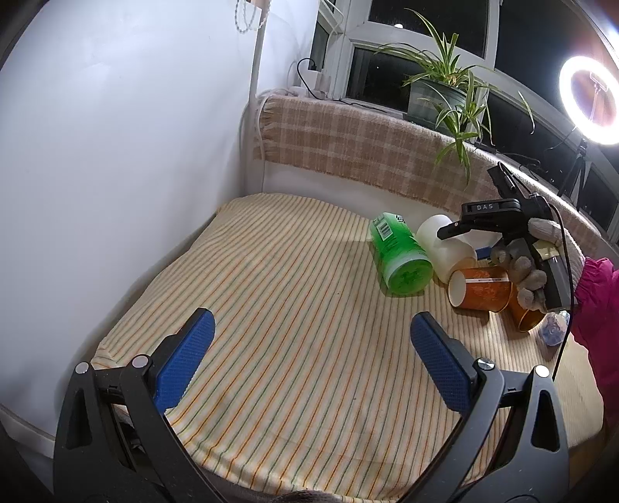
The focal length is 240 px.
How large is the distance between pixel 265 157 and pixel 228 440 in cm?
46.3

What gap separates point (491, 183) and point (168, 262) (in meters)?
0.58

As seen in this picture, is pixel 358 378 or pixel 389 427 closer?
pixel 389 427

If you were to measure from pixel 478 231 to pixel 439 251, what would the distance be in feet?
0.59

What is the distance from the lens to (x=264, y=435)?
0.453 feet

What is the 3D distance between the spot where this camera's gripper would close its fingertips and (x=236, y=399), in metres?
0.12

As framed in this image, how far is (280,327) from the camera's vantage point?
22.7cm

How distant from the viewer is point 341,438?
5.65 inches

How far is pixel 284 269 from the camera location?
0.30 meters

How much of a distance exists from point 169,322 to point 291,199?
0.32 m

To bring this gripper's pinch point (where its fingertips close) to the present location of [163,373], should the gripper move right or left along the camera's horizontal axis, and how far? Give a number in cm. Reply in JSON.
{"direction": "left", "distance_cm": 4.9}

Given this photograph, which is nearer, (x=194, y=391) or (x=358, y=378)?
(x=194, y=391)

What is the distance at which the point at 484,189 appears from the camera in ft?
1.15

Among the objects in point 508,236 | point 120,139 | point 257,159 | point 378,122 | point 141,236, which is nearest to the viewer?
point 120,139

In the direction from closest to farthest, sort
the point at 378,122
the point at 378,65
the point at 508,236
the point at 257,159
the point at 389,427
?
the point at 389,427 < the point at 508,236 < the point at 378,122 < the point at 257,159 < the point at 378,65

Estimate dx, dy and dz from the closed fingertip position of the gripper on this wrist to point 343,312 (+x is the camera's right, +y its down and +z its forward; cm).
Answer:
(3.6, 4.0, 12.2)

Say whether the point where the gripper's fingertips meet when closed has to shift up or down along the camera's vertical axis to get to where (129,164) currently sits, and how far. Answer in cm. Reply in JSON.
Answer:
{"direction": "up", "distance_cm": 12.7}

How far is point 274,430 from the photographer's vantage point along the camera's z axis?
0.14 meters

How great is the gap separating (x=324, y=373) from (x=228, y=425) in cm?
9.9

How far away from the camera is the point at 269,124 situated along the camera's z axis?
1.348 feet

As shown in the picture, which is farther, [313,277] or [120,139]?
[313,277]

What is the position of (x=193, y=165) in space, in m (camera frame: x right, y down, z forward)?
(-0.181, -0.122, 0.320)

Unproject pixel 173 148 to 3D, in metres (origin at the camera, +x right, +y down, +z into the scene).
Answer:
(-0.186, -0.132, 0.265)

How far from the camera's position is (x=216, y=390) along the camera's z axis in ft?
0.53

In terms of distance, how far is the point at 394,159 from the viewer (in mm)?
385

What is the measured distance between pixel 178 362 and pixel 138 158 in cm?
25.4

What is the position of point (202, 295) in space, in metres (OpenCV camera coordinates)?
(-0.119, 0.056, 0.238)
